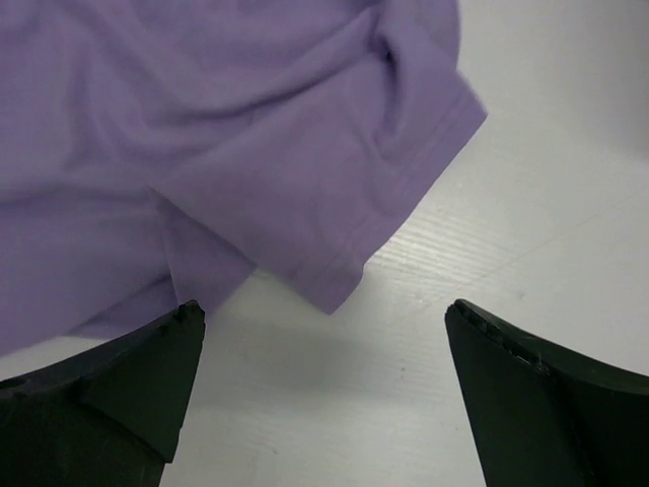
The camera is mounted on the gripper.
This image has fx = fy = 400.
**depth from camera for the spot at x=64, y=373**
Approximately 0.081 metres.

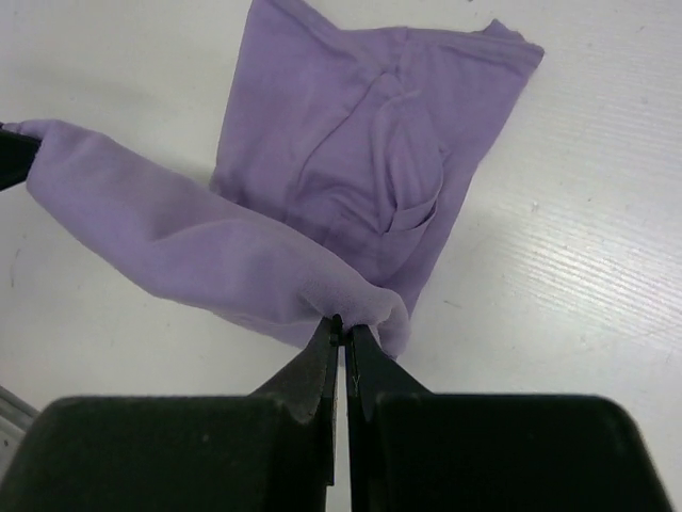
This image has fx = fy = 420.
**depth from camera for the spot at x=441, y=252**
Approximately 0.305 metres.

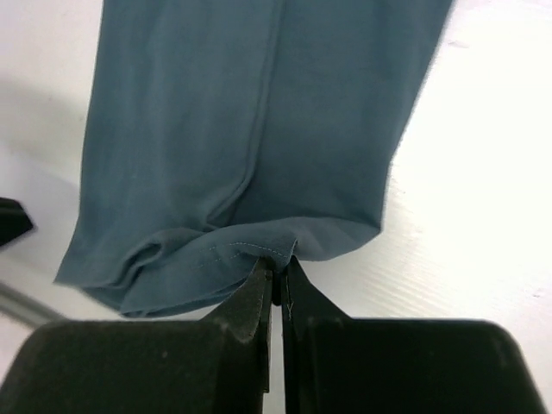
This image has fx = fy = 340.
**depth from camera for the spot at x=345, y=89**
Approximately 0.198 metres.

